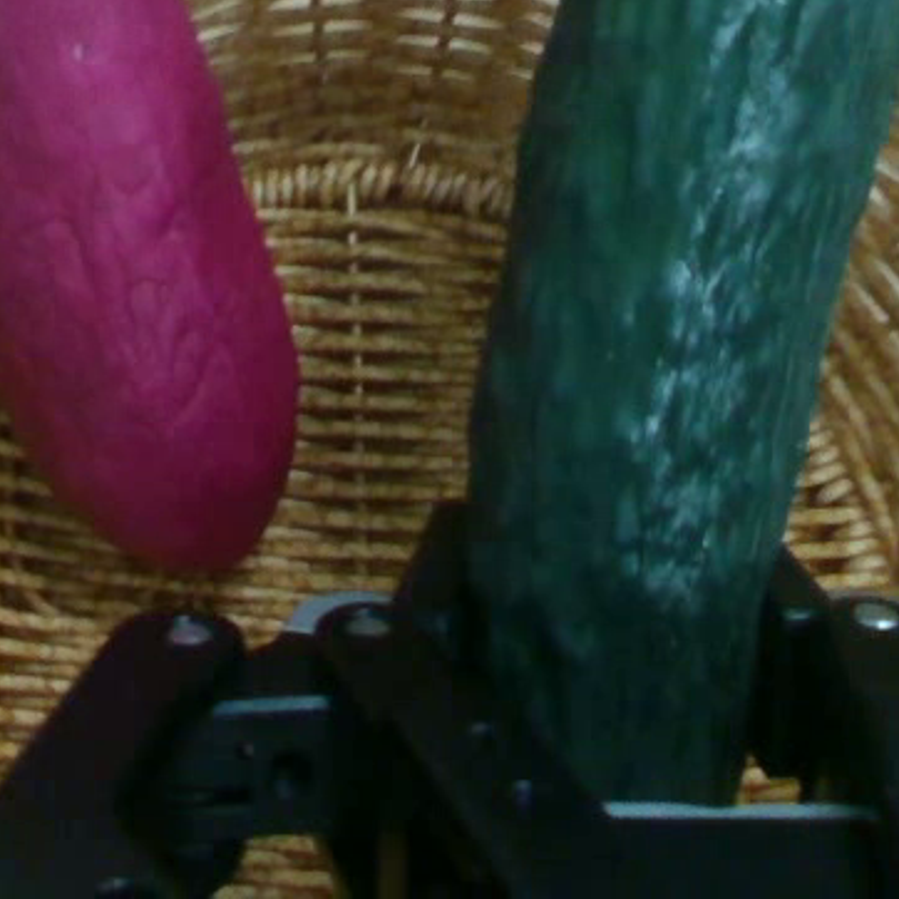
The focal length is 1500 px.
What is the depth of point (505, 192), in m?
0.26
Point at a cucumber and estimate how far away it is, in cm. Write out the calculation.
Position in the image: (709, 281)
Endpoints: (517, 185), (845, 265)
Span in pixels = sqrt((845 - 517)**2 + (265 - 185)**2) = 338 px
Actual span ~ 3.1 cm
Depth = focal length * actual span / span in pixels = 1500 * 3.1 / 338 = 13.8 cm
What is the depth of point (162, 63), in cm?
21.1
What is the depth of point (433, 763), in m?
0.11
